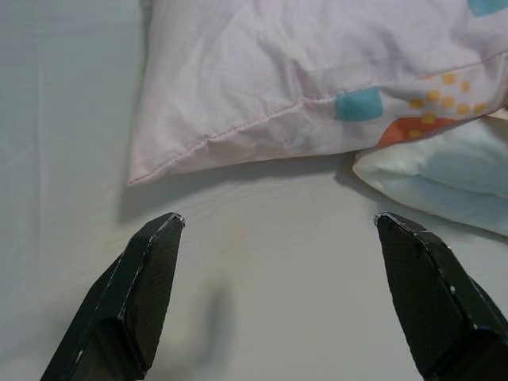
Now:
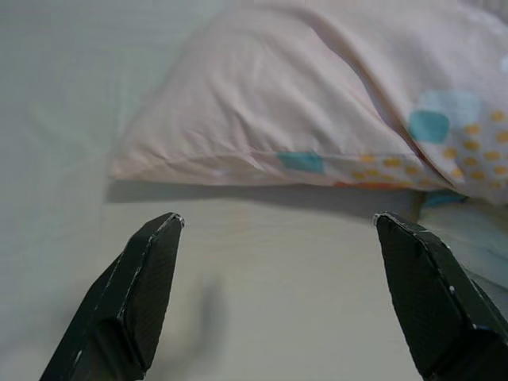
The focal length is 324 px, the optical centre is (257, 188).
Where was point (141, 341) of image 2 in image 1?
on the gripper
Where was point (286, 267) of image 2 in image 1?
[226, 238]
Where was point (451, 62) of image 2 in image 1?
out of view
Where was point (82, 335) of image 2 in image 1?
on the gripper
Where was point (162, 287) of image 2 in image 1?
on the gripper
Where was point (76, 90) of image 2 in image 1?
out of view
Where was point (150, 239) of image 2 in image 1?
on the gripper
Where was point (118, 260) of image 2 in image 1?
on the gripper
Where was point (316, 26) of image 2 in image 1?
out of view
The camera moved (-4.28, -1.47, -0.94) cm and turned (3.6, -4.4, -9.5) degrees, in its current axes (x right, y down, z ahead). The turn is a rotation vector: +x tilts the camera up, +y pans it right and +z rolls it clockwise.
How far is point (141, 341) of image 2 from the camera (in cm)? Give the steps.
Same point in image 1: it moves with the camera, so can't triangulate
Depth by eye ≈ 7.5 cm
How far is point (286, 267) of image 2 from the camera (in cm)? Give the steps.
Same point in image 1: (226, 238)
Lens distortion: small
Corrected for the turn = (226, 238) rotated by (-3.6, 4.4, 9.5) degrees = (241, 255)
Shift in x = 241 - 286 = -45 px
Pixels from centre = 241 - 257 = -16 px
Depth = (focal length × move right - pixels from centre × move ahead) / shift = (324 × (-4.28) - (-16) × (-0.94)) / (-45) = (-1386.72 - 15.04) / (-45) = -1401.76 / (-45) = 31.2 cm
